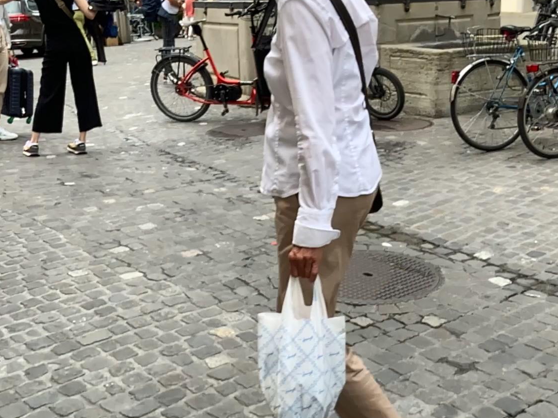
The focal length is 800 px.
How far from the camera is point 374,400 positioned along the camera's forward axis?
6.37 ft

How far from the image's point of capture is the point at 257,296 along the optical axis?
3621 millimetres

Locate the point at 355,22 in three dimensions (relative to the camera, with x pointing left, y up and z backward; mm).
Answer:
(-172, 421, -1808)

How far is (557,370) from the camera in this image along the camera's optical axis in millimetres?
2833

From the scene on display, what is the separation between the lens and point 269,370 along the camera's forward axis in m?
1.79

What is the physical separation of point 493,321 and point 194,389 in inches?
50.5

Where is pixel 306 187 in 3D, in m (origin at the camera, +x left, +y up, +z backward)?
(-0.06, 0.05, -1.79)

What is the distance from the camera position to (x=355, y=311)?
11.1 ft

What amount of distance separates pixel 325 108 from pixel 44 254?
2885 millimetres

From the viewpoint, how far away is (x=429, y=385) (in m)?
2.75

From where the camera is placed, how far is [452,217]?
463 centimetres

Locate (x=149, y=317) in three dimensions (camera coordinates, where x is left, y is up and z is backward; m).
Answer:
(0.55, -0.46, -3.39)

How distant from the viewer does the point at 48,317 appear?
344 centimetres

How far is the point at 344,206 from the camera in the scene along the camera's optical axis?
6.15 ft
